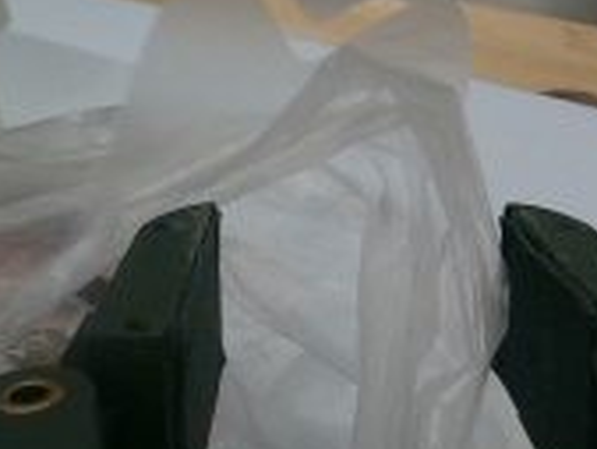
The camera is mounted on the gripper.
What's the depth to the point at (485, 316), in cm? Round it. Roughly 10cm.
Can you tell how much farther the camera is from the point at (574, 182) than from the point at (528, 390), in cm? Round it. Roughly 18cm.
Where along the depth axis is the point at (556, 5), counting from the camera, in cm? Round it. Roughly 169cm.
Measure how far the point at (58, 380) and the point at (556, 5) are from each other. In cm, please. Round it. Roughly 179cm.
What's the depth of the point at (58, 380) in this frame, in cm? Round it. Roughly 7cm.
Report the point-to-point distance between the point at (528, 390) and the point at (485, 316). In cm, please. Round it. Roughly 1cm.
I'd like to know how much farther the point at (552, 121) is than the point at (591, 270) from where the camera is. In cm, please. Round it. Roughly 22cm.
